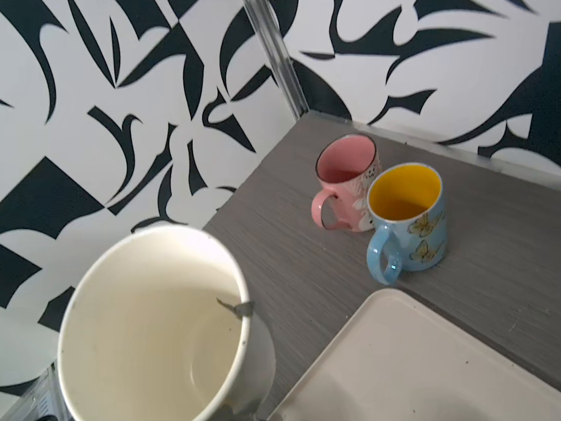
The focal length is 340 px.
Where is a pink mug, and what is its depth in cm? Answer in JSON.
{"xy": [348, 163], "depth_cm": 51.2}
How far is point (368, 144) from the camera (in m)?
0.47
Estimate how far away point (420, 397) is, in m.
0.39
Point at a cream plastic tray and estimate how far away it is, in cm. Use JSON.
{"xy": [405, 381], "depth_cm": 40.8}
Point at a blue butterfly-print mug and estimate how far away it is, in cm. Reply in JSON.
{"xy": [405, 196], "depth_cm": 44.4}
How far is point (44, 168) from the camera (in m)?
0.59
